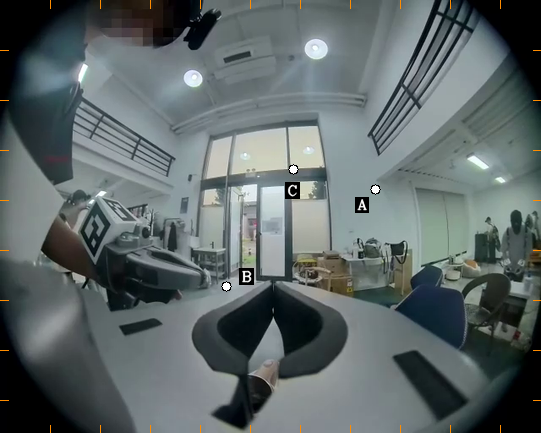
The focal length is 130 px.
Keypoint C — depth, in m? 3.43 metres, roughly.
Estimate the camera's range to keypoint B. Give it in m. That's 2.84 metres.
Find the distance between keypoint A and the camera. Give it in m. About 2.76 metres.
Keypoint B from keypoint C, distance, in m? They're about 3.54 metres apart.
